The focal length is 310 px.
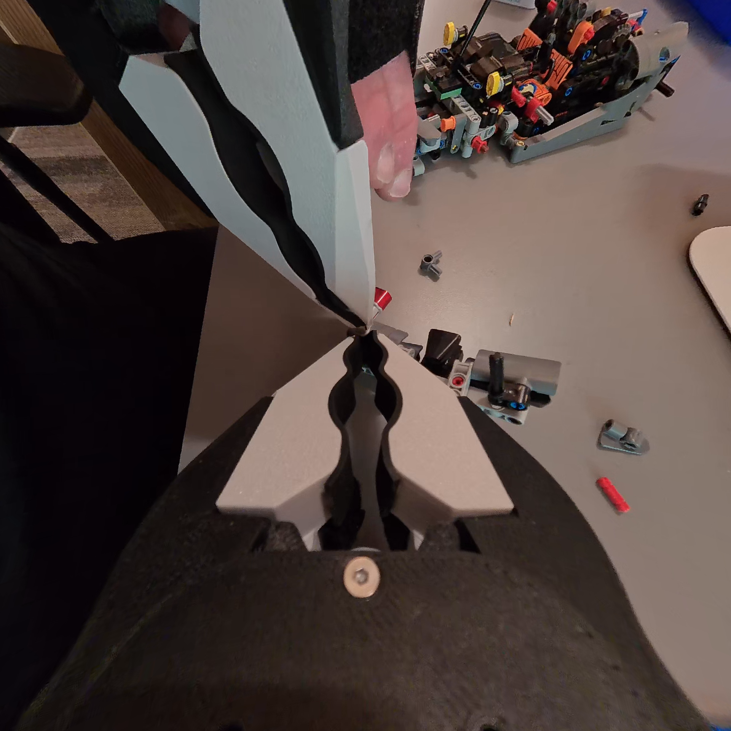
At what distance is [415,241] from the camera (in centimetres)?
20.6

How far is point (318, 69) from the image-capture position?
68 mm

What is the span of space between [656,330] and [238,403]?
0.240m

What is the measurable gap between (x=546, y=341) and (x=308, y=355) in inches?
5.39

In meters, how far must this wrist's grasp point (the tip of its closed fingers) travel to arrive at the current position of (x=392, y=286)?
0.055

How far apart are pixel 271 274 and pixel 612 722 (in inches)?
8.32

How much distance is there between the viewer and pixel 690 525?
14.0 cm

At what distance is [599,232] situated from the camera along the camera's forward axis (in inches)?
8.03

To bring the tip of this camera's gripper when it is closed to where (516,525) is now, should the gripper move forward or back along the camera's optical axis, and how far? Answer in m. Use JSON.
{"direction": "back", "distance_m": 0.092}

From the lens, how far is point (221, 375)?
0.173 metres

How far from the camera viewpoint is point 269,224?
0.102m

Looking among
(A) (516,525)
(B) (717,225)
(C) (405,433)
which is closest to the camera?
(A) (516,525)

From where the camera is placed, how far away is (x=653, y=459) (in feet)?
0.495

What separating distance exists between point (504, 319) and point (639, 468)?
0.323 feet

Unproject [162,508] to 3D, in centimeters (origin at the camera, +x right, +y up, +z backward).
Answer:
(-4.2, -2.9, -6.3)

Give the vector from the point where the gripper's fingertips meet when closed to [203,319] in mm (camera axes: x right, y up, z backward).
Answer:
(-108, 16, -51)

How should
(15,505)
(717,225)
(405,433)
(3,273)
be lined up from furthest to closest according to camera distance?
1. (717,225)
2. (3,273)
3. (15,505)
4. (405,433)

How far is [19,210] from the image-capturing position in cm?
36.1

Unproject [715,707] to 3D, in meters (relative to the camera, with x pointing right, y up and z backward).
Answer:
(0.134, -0.131, -0.117)

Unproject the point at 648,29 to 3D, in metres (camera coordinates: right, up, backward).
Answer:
(0.268, 0.319, -0.291)

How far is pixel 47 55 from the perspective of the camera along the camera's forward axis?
0.268 metres

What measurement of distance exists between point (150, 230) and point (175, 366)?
54.74 inches

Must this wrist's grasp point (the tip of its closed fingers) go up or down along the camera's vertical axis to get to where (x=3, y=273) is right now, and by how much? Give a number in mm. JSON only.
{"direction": "up", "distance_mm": 27}

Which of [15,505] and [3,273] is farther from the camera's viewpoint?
[3,273]

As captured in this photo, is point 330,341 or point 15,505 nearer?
point 15,505

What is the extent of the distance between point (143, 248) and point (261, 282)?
0.180 m

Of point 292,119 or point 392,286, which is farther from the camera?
point 392,286
